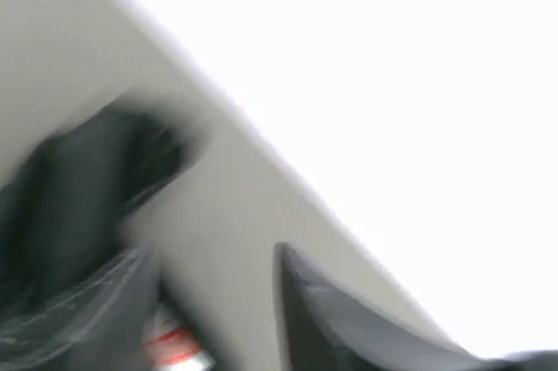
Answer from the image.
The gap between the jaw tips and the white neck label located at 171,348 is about 2 inches.
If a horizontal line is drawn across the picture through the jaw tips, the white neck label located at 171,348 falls below it.
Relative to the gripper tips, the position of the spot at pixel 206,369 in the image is lower.
